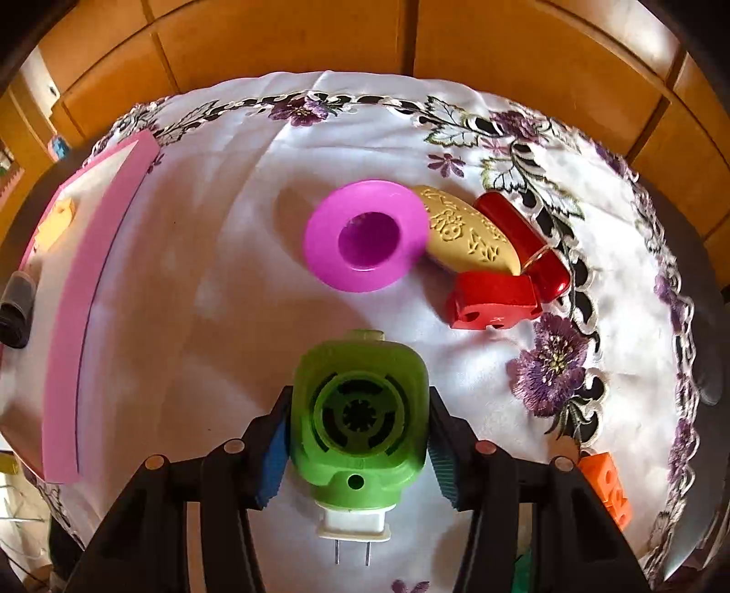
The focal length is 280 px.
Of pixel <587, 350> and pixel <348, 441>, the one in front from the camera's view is pixel <348, 441>.
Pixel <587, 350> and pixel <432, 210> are 122 mm apart.
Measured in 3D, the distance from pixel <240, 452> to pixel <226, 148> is 223 mm.
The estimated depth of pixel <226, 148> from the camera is 182 mm.
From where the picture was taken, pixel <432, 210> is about 128 mm away.
